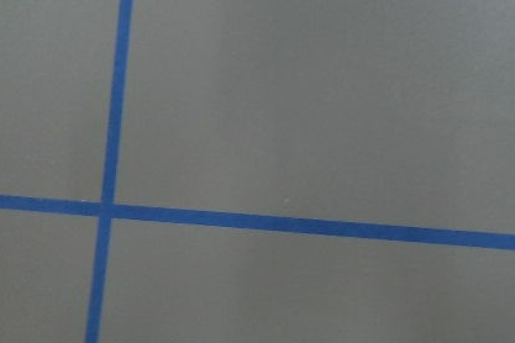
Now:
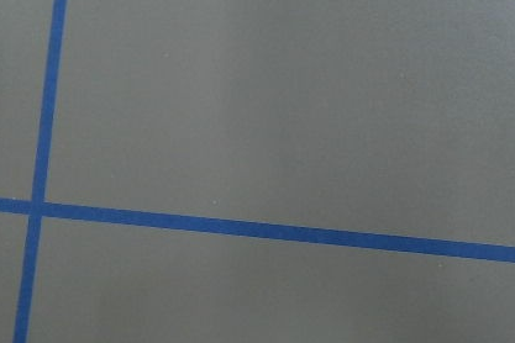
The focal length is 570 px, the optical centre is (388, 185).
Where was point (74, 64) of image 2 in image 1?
[139, 64]
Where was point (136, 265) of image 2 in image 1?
[207, 265]
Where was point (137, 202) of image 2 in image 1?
[207, 202]
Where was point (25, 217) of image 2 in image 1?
[95, 219]
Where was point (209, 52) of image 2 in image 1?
[275, 48]
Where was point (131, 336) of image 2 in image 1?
[204, 336]
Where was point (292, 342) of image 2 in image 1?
[367, 341]
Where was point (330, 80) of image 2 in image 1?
[400, 74]
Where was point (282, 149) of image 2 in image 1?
[352, 146]
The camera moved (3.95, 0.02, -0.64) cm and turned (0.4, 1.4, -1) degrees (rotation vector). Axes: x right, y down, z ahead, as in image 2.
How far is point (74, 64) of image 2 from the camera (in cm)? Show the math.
Match in image 1: (139, 64)
Lens distortion: small
With the camera's turn undone = (139, 64) rotated by (-0.4, -1.4, 1) degrees = (125, 62)
Shift in x = 125 - 74 = 51 px
Pixels from centre = 125 - 388 = -263 px
Depth = (focal length * move right - pixels from centre * move ahead) / shift = (570 * 3.95 - (-263) * (-0.64)) / 51 = (2251.5 - 168.32) / 51 = 2083.18 / 51 = 40.8 cm
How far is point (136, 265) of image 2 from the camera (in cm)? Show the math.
Match in image 1: (207, 265)
Lens distortion: small
With the camera's turn undone = (207, 265) rotated by (-0.4, -1.4, 1) degrees = (190, 266)
Shift in x = 190 - 136 = 54 px
Pixels from centre = 190 - 388 = -198 px
Depth = (focal length * move right - pixels from centre * move ahead) / shift = (570 * 3.95 - (-198) * (-0.64)) / 54 = (2251.5 - 126.72) / 54 = 2124.78 / 54 = 39.3 cm
